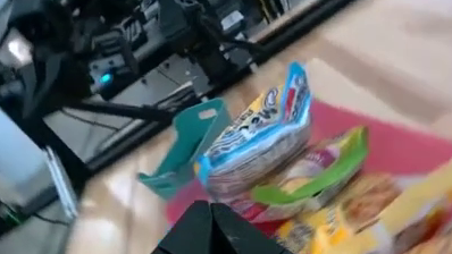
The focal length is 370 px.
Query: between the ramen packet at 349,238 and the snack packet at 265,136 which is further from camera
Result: The snack packet.
